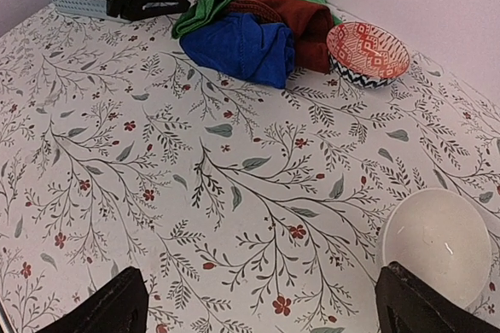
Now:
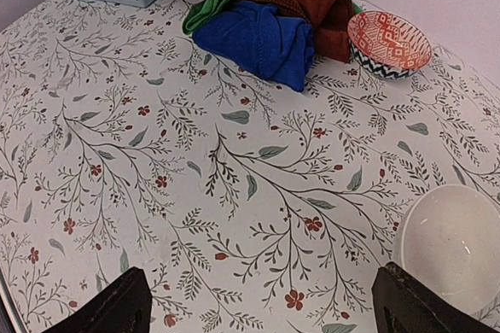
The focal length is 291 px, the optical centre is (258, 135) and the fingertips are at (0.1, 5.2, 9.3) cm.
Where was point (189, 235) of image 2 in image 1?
[177, 246]
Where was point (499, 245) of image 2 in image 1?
[482, 245]
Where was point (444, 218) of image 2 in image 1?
[425, 221]
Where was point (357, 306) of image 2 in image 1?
[343, 310]
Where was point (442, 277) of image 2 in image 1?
[427, 278]
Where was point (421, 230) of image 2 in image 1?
[404, 233]
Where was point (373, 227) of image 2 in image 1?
[356, 233]
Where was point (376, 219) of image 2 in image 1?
[359, 224]
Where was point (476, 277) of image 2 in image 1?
[460, 276]
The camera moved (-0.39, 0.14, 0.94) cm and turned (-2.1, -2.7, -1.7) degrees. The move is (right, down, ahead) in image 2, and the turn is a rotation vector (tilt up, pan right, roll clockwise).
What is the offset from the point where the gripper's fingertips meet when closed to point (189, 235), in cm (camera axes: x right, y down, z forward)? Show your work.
Match in image 1: (177, 246)
Lens distortion: too large to triangulate
Estimated depth ≈ 26.5 cm
Right of the camera ≈ -6.6 cm
Down from the camera ≈ 9.6 cm
From the fingertips = (right, down, depth) − fingertips = (-6.6, 9.6, 26.5) − (0.1, 5.2, 9.3) = (-6.7, 4.4, 17.2) cm
If I closed now, would that point be between the fingertips? no
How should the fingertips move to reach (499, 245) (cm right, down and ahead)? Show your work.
Match in image 1: (482, 245)
Lens distortion: too large to triangulate
Estimated depth ≈ 18.7 cm
Right of the camera ≈ 21.9 cm
Down from the camera ≈ 9.9 cm
From the fingertips = (right, down, depth) − fingertips = (21.9, 9.9, 18.7) − (0.1, 5.2, 9.3) = (21.8, 4.7, 9.4) cm
If I closed now, would that point be between the fingertips? no
